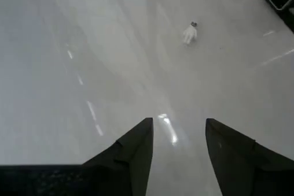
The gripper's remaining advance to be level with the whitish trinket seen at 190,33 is 18.7 cm.
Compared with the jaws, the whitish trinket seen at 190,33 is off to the right.
